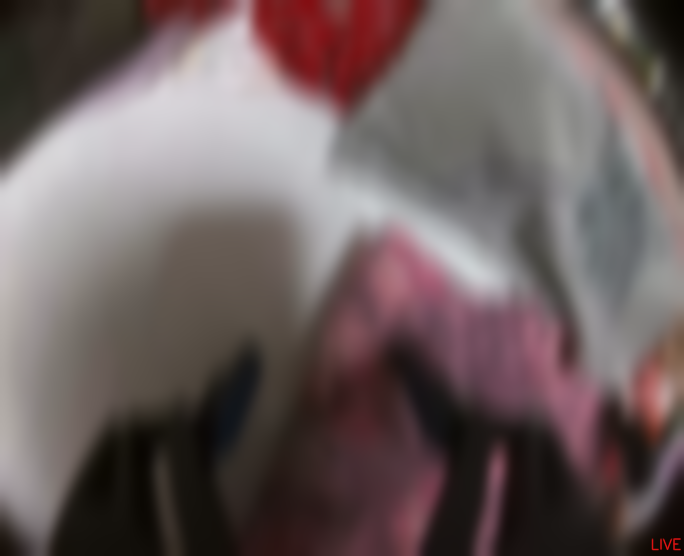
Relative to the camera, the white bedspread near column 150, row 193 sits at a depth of 138 mm.
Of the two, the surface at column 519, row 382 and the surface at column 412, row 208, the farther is the surface at column 412, row 208.
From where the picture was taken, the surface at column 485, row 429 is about 58 mm away.
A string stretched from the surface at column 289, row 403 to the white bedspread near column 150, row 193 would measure 157 mm.
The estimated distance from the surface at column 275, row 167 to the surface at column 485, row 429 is 201 mm.
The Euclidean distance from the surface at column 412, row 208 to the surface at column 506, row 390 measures 163 mm.
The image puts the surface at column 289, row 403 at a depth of 116 mm.
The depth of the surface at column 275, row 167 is 184 mm.
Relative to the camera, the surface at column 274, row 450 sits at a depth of 102 mm.
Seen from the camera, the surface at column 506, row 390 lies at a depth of 138 mm.
